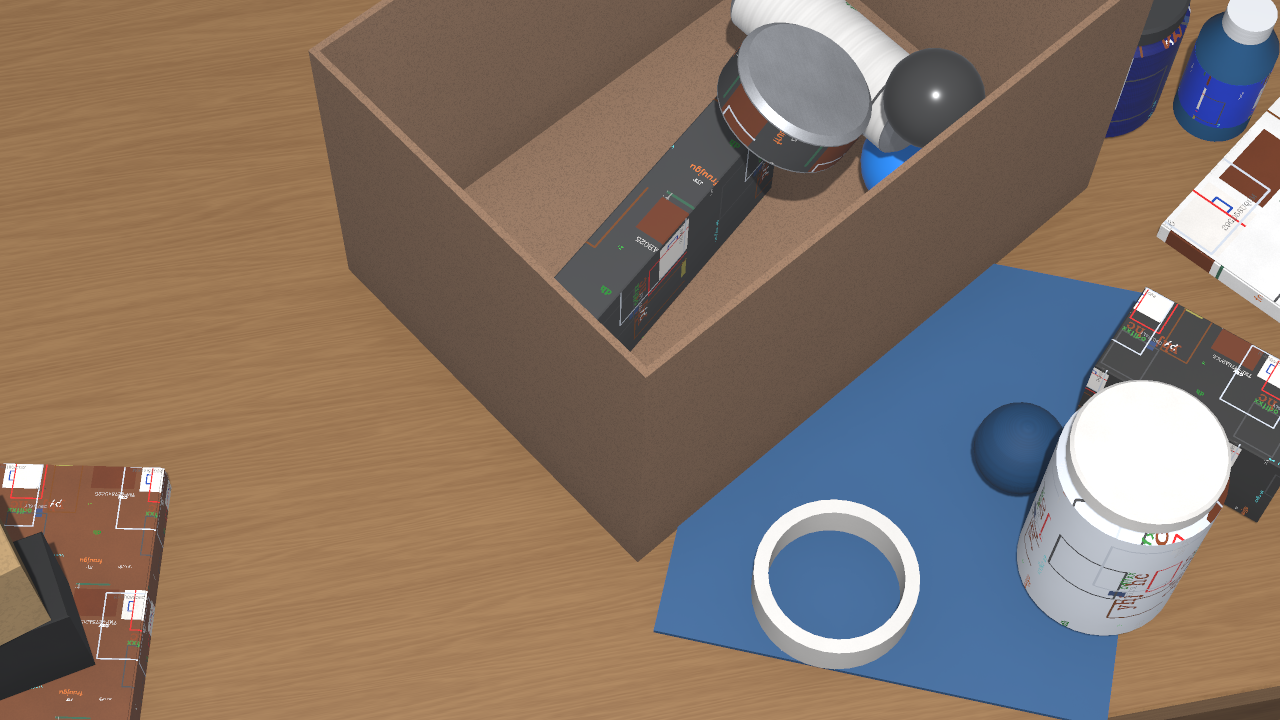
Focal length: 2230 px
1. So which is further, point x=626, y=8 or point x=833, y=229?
point x=626, y=8
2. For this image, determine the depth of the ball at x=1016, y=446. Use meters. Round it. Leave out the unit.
1.2
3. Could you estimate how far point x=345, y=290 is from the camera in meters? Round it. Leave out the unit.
1.3
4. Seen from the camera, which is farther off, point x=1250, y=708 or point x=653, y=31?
point x=1250, y=708
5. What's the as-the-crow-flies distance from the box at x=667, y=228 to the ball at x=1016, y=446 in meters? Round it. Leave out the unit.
0.2
